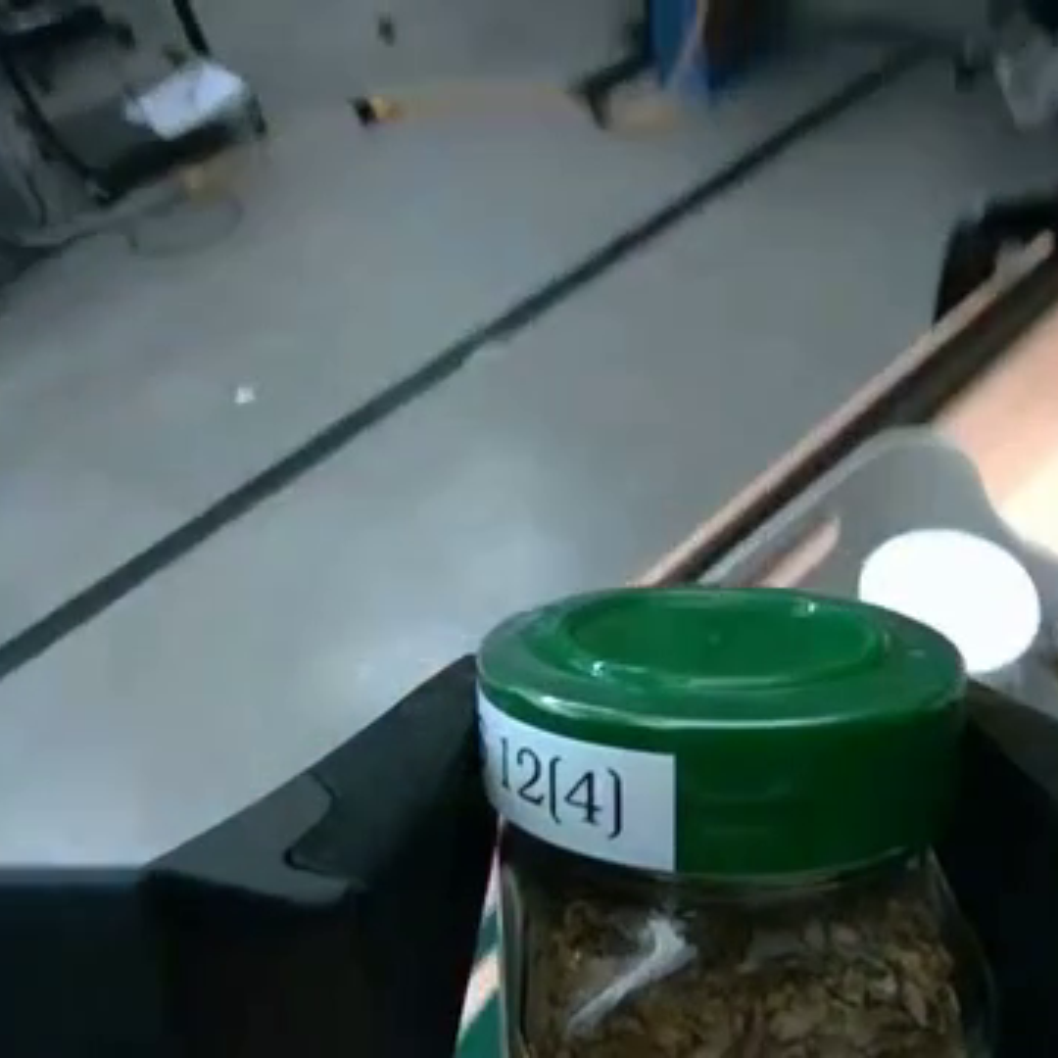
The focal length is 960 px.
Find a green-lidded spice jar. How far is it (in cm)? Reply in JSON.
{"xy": [727, 721], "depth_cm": 7.3}
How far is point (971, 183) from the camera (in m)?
2.16
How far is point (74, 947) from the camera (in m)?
0.04
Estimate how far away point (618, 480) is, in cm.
166.0
